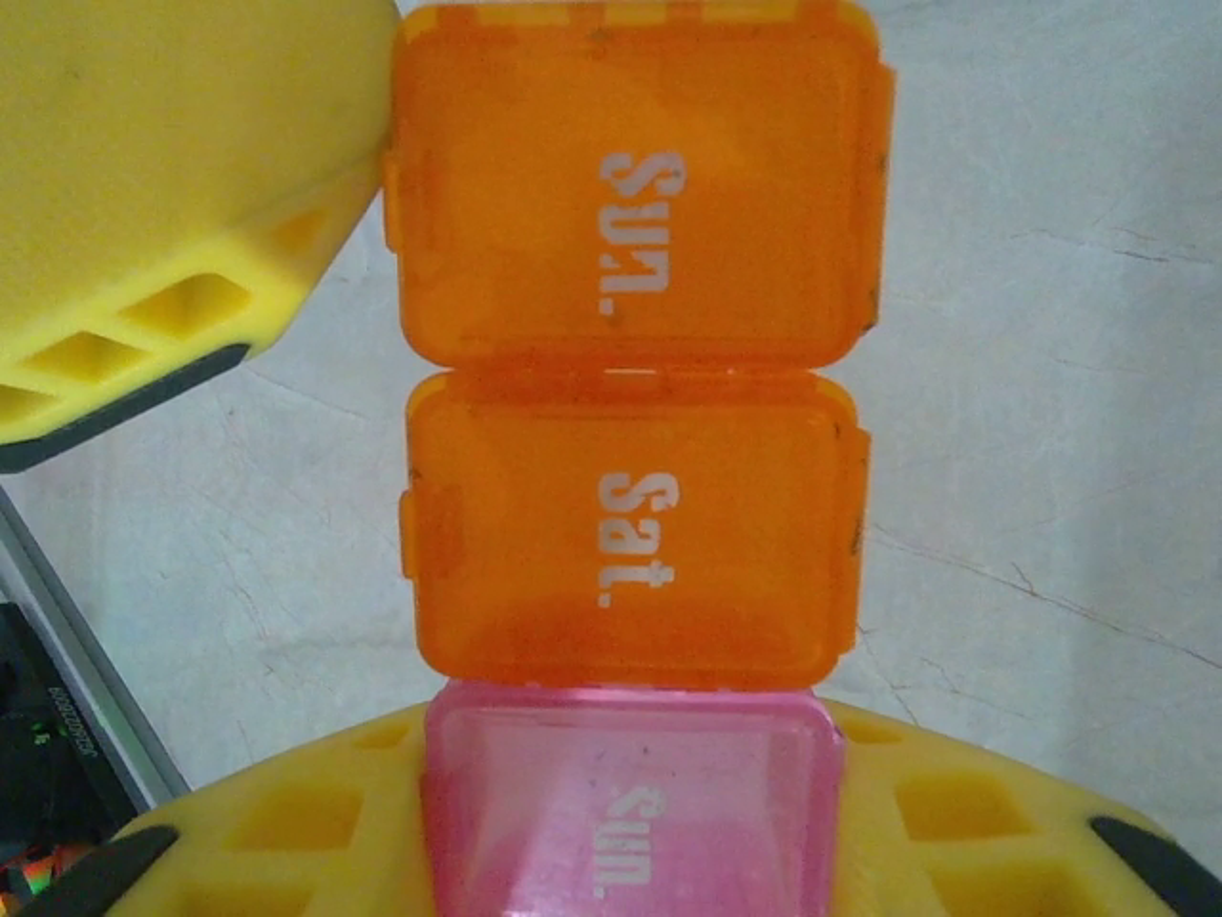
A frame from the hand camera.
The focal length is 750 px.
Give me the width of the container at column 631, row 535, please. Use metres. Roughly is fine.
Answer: That'd be about 0.03 metres.
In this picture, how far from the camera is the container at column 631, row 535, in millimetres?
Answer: 64 millimetres.
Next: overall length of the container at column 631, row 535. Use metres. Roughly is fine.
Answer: It comes to about 0.04 metres.
